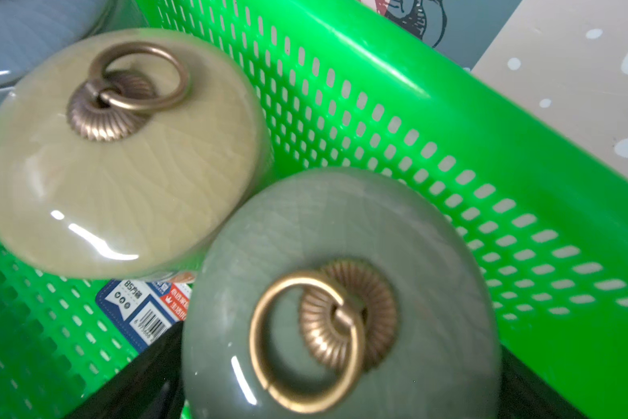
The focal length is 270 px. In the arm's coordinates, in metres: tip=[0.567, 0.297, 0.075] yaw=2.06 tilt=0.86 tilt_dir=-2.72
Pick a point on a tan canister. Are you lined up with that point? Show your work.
Tan canister: pixel (116, 174)
Spot straight below the gripper: (323, 334)
Offset right in the picture: about -0.059 m
Offset up in the picture: about 0.038 m
Picture right, in the arm's axes = (cos(yaw), sin(yaw)) = (cos(2.06), sin(2.06)) = (-0.470, 0.883)
Picture up, in the arm's axes = (-sin(yaw), cos(yaw)) = (-0.883, -0.470)
Move = offset right * picture right + offset up * picture up = -0.059 * (-0.470, 0.883) + 0.038 * (-0.883, -0.470) = (-0.006, -0.070) m
Goal = tip + move = (0.567, 0.297) + (-0.006, -0.070) = (0.561, 0.227) m
Length of the move = sqrt((-0.006)^2 + (-0.070)^2) = 0.070 m
Lined up (within 0.02 m)? 0.070 >= 0.02, so no
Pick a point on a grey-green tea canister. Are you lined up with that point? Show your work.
Grey-green tea canister: pixel (332, 241)
Spot straight below the gripper: (323, 334)
Offset right in the picture: about -0.002 m
Offset up in the picture: about 0.022 m
Picture right, in the arm's axes = (cos(yaw), sin(yaw)) = (cos(2.06), sin(2.06)) = (-0.470, 0.883)
Picture up, in the arm's axes = (-sin(yaw), cos(yaw)) = (-0.883, -0.470)
Move = offset right * picture right + offset up * picture up = -0.002 * (-0.470, 0.883) + 0.022 * (-0.883, -0.470) = (-0.018, -0.012) m
Goal = tip + move = (0.567, 0.297) + (-0.018, -0.012) = (0.549, 0.285) m
Length of the move = sqrt((-0.018)^2 + (-0.012)^2) = 0.022 m
Lined up (within 0.02 m)? 0.022 >= 0.02, so no
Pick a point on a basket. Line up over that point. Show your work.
Basket: pixel (519, 140)
Spot straight below the gripper: (323, 334)
Offset right in the picture: about 0.055 m
Offset up in the picture: about 0.051 m
Picture right, in the arm's axes = (cos(yaw), sin(yaw)) = (cos(2.06), sin(2.06)) = (-0.470, 0.883)
Picture up, in the arm's axes = (-sin(yaw), cos(yaw)) = (-0.883, -0.470)
Move = offset right * picture right + offset up * picture up = 0.055 * (-0.470, 0.883) + 0.051 * (-0.883, -0.470) = (-0.071, 0.025) m
Goal = tip + move = (0.567, 0.297) + (-0.071, 0.025) = (0.496, 0.322) m
Length of the move = sqrt((-0.071)^2 + 0.025^2) = 0.075 m
Lined up already (within 0.02 m)? 0.075 >= 0.02, so no
